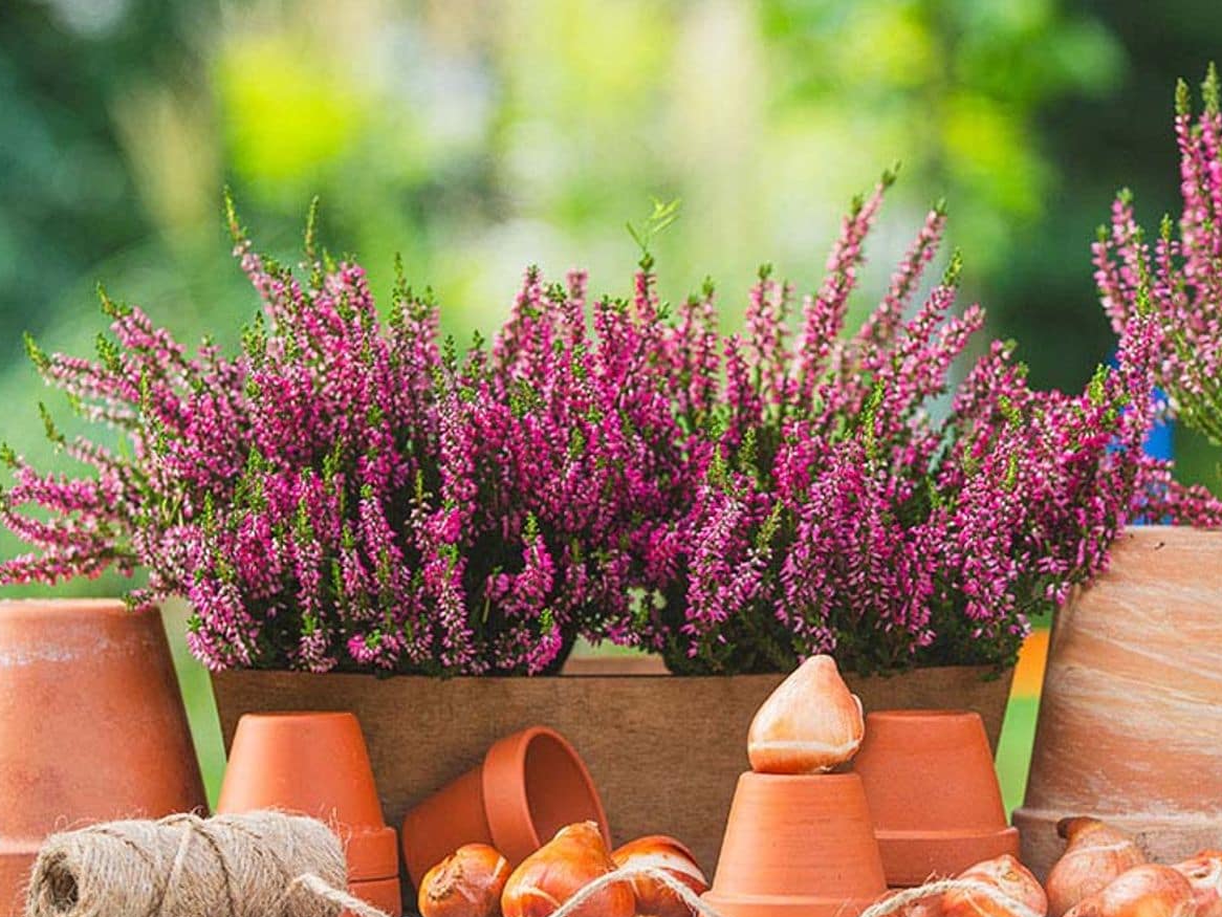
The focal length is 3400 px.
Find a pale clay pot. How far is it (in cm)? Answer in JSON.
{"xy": [1176, 712], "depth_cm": 125.9}
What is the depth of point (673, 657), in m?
1.261
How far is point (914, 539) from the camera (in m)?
1.252
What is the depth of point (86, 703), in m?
1.224
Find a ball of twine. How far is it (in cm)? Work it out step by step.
Pixel: (186, 878)
Endpoints: (29, 891), (343, 871)
Size in the image = √((343 − 29)² + (891 − 871)²) = 315 px
Real size ≈ 10.6 cm
Distance from the camera = focal length × real size ÷ size in the image = 3400 × 10.6 ÷ 315 = 114.4 cm
